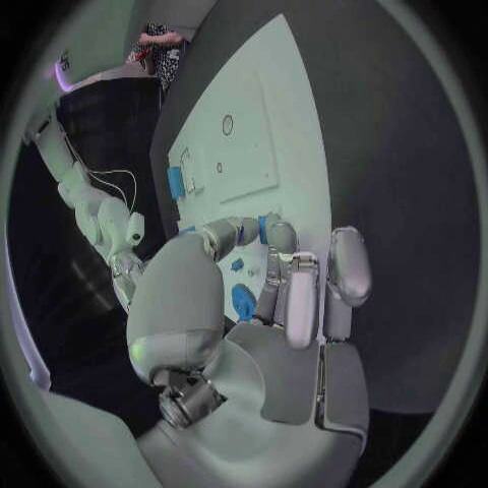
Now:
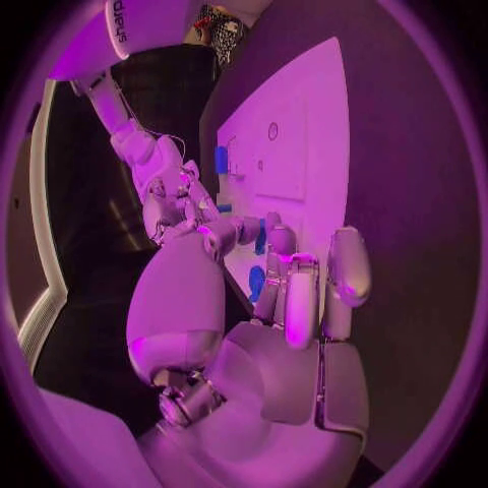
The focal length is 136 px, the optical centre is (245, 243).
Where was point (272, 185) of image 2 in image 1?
[237, 183]
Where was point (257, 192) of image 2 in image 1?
[221, 199]
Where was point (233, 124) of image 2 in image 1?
[183, 138]
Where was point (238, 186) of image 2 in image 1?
[198, 202]
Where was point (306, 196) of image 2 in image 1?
[279, 179]
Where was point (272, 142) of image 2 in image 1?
[229, 137]
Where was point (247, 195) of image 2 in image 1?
[210, 208]
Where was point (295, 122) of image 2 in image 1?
[251, 105]
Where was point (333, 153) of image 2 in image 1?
[301, 120]
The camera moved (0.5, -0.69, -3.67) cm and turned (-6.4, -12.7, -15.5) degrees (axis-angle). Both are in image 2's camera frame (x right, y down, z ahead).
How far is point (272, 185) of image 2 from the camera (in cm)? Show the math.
Match in image 1: (237, 183)
Lens distortion: too large to triangulate
Depth ≈ 20.4 cm
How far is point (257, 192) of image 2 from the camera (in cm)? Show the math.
Match in image 1: (221, 199)
Lens distortion: too large to triangulate
Depth ≈ 24.5 cm
